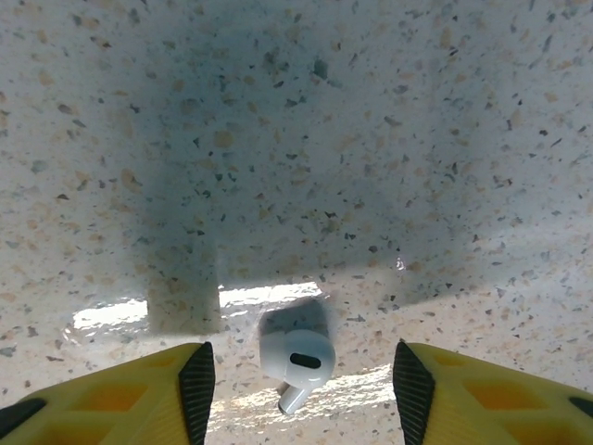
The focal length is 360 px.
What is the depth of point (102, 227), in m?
0.088
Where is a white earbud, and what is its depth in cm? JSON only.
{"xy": [296, 360], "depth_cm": 9.8}
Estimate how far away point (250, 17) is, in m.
0.076
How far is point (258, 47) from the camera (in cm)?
7.8
